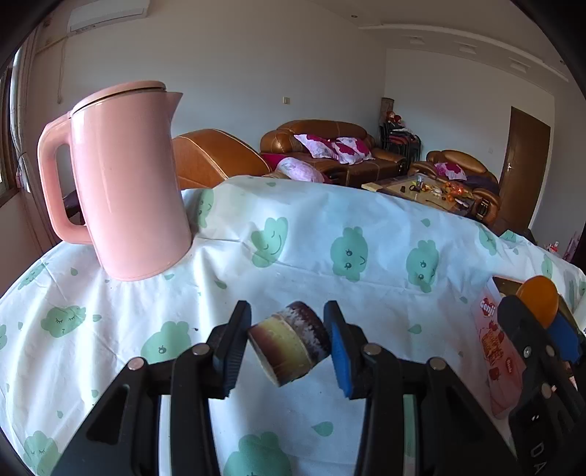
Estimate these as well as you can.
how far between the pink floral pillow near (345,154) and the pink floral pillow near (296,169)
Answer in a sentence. A string stretched from the pink floral pillow near (345,154) to the pink floral pillow near (296,169) would measure 1441 millimetres.
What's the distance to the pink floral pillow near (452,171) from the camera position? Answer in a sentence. Looking through the camera, the pink floral pillow near (452,171) is about 2504 millimetres away.
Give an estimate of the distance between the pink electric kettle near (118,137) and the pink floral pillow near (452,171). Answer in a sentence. The pink electric kettle near (118,137) and the pink floral pillow near (452,171) are 3691 millimetres apart.
